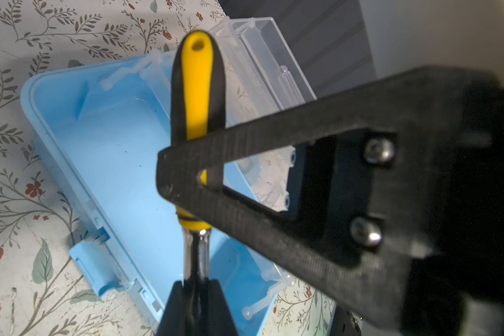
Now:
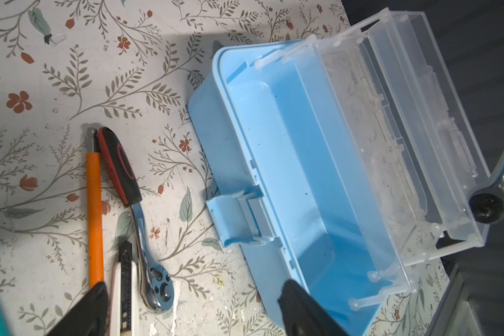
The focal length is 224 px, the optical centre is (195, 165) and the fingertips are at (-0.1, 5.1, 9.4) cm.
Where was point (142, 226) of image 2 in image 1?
out of view
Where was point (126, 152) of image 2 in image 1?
out of view
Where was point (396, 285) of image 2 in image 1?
[278, 283]
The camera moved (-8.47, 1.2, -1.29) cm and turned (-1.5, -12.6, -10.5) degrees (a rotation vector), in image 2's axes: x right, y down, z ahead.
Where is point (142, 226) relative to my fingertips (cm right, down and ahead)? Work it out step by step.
Match in image 1: out of view, so can't triangulate
Depth by eye ≈ 18.7 cm
Right of the camera ≈ -4.4 cm
Down from the camera ≈ 4.8 cm
Offset = (right, down, depth) - fingertips = (-4.4, 4.8, 18.7) - (-0.1, 5.1, 9.4) = (-4.3, -0.3, 9.3) cm
Would the fingertips close on that exact spot? no
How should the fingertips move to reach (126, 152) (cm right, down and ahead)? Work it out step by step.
Match in image 1: out of view, so can't triangulate
Depth by eye ≈ 20.6 cm
Right of the camera = (x - centre x) * depth / focal length = (126 - 195) * 20.6 / 224 = -6.3 cm
Down from the camera = (y - centre y) * depth / focal length = (152 - 165) * 20.6 / 224 = -1.2 cm
Offset = (right, down, depth) - fingertips = (-6.3, -1.2, 20.6) - (-0.1, 5.1, 9.4) = (-6.2, -6.3, 11.2) cm
Would the fingertips close on that exact spot? no
